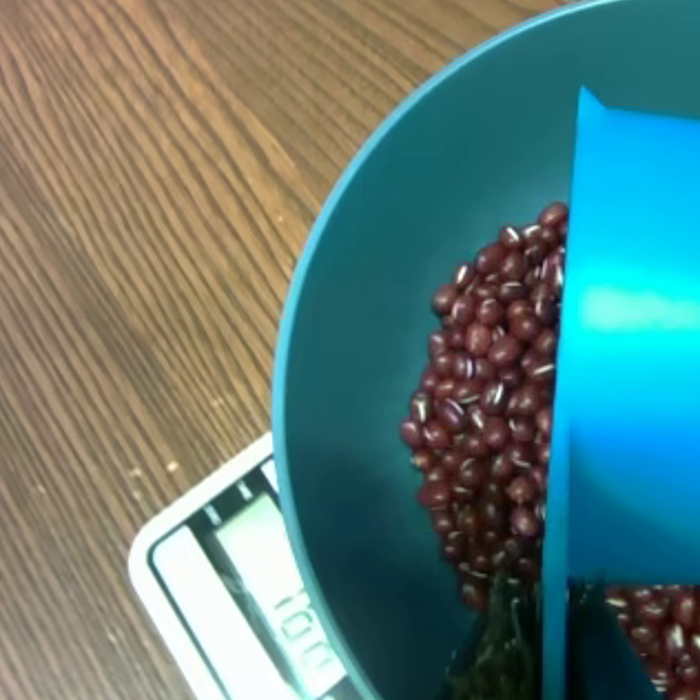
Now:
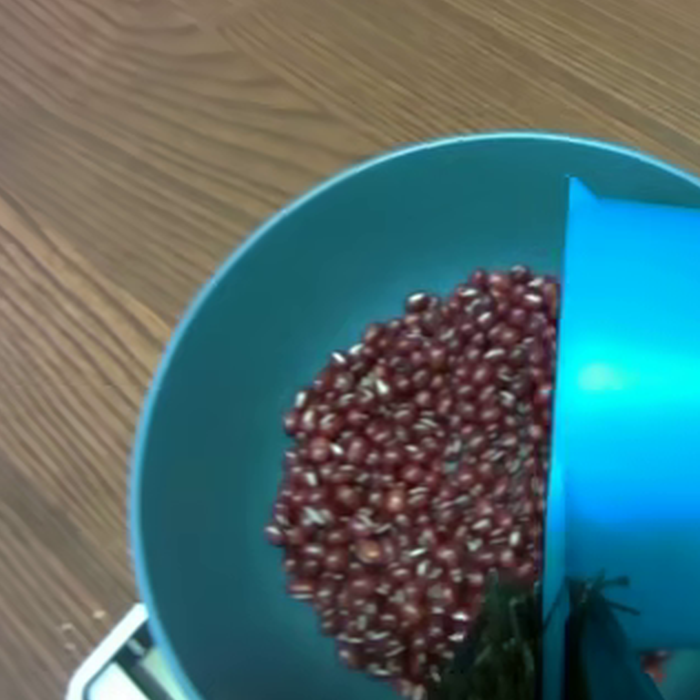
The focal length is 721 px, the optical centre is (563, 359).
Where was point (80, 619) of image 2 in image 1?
[152, 467]
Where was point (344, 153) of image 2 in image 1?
[518, 7]
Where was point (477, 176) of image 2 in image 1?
out of view
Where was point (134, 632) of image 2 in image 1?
[212, 497]
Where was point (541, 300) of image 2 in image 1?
out of view
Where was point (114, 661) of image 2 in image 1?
[186, 524]
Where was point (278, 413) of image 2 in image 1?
[429, 287]
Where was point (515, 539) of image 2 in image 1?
hidden
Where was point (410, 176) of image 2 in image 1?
[666, 26]
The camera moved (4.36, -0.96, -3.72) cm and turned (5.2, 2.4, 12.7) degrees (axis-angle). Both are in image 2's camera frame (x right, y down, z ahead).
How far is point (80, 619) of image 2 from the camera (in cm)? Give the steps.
In image 1: (152, 467)
Lens distortion: small
Corrected for the turn = (152, 467) rotated by (-5.2, -2.4, -12.7) degrees = (144, 634)
Disparity in x = 144 - 80 = 64 px
Pixels from centre = 144 - 563 = -419 px
Depth = (focal length * move right - pixels from centre * move ahead) / disparity = (721 * 4.36 - (-419) * (-3.72)) / 64 = (3143.56 - 1558.68) / 64 = 1584.88 / 64 = 24.8 cm
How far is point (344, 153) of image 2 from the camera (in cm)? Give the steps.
In image 1: (518, 7)
Lens distortion: small
Corrected for the turn = (518, 7) rotated by (-5.2, -2.4, -12.7) degrees = (423, 104)
Disparity in x = 423 - 344 = 79 px
Pixels from centre = 423 - 563 = -140 px
Depth = (focal length * move right - pixels from centre * move ahead) / disparity = (721 * 4.36 - (-140) * (-3.72)) / 79 = (3143.56 - 520.8) / 79 = 2622.76 / 79 = 33.2 cm
